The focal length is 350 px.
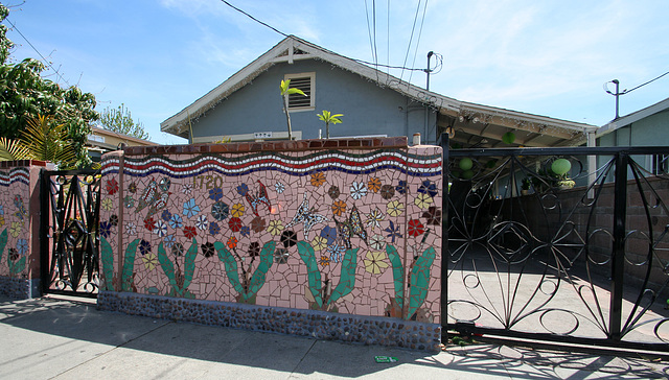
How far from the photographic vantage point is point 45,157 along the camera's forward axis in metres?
6.28

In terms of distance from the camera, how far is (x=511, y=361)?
11.0 ft

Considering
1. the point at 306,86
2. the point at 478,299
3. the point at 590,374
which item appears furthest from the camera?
the point at 306,86

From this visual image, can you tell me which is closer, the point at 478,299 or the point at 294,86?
the point at 478,299

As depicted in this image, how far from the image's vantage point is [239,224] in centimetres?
408

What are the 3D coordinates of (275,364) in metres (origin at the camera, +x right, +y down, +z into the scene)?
(-0.55, 1.62, 3.23)

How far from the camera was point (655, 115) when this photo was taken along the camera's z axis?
9.82 meters

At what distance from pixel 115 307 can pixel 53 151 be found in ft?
11.9

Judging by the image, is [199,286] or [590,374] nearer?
[590,374]

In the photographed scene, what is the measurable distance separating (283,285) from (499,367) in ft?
7.47

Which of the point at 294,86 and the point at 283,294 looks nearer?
the point at 283,294

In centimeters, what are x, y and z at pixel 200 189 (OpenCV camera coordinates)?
(-163, -1, 424)

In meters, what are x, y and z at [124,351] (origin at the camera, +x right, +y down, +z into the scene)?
(-2.10, 1.62, 3.50)

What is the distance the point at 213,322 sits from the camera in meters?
4.11

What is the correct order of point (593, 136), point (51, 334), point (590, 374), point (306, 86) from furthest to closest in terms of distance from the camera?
1. point (306, 86)
2. point (593, 136)
3. point (51, 334)
4. point (590, 374)

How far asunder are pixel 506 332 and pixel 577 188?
5.75 metres

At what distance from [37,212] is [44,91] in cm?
422

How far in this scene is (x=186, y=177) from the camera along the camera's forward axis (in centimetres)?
429

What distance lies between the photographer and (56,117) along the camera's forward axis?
7.70 metres

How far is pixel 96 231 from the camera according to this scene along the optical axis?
15.4ft

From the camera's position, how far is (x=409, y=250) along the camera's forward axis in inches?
142

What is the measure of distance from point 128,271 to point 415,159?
385 cm

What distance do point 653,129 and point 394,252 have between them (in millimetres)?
10705
